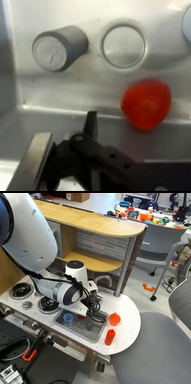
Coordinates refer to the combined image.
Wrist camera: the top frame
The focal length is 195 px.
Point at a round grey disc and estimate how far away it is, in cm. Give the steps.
Position in the image: (123, 46)
Edge pixels: (111, 28), (135, 64)
Apparent span = sqrt((135 - 111)**2 + (64 - 28)**2) = 43 px
Physical span ~ 4.0 cm
Distance from the camera = focal length * physical span / apparent span = 195 * 4.0 / 43 = 18.1 cm
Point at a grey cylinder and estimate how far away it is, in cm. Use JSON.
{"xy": [62, 49], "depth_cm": 13.1}
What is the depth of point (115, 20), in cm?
17.3
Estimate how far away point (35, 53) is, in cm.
13.4
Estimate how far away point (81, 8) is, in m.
0.17
